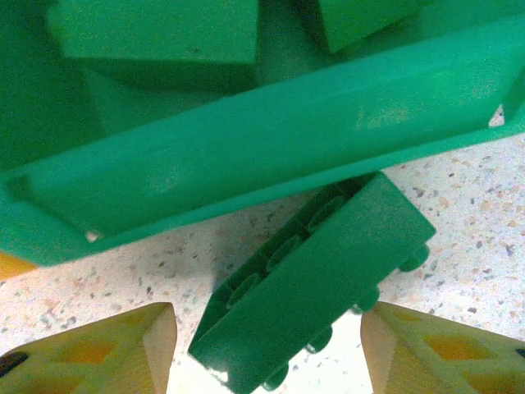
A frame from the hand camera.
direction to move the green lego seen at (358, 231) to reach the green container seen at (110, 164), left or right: left
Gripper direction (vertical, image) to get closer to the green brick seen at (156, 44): up.
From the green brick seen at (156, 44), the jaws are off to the right as seen in the photo.
